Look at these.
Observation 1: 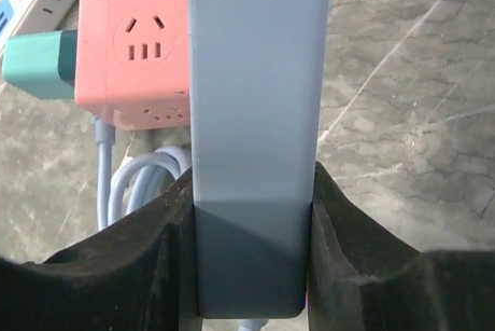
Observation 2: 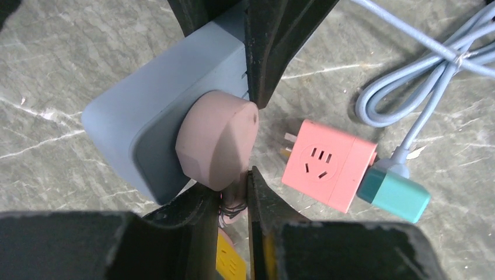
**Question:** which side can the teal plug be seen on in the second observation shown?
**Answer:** Right.

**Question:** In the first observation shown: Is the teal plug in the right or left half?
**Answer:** Left.

